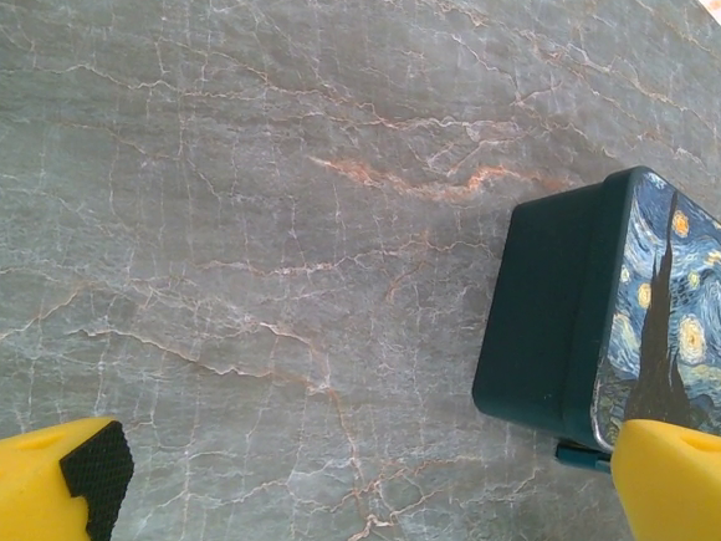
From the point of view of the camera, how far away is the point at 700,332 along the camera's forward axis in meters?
0.232

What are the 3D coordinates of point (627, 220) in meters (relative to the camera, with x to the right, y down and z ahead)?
(0.117, -0.022, 0.213)

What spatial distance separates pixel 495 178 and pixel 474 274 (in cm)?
5.9

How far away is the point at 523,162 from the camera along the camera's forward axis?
292 mm

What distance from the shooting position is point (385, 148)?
0.245 m

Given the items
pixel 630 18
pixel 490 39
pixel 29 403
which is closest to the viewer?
pixel 29 403

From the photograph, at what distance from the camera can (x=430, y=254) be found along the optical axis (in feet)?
0.829

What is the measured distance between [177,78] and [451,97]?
0.146m

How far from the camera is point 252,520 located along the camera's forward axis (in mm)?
198

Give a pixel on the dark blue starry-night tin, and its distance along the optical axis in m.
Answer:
(556, 322), 0.223 m

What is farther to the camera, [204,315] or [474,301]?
[474,301]

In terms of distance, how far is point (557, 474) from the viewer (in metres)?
0.282

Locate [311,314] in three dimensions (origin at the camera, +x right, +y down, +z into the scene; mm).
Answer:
(-22, 19, 218)

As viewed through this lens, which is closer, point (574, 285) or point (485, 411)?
point (574, 285)

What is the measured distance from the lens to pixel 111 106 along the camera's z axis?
18.6cm

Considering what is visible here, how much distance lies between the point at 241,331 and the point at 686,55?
42.8 centimetres

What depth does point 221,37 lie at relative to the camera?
0.209 metres

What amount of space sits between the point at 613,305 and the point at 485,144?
12.0 centimetres
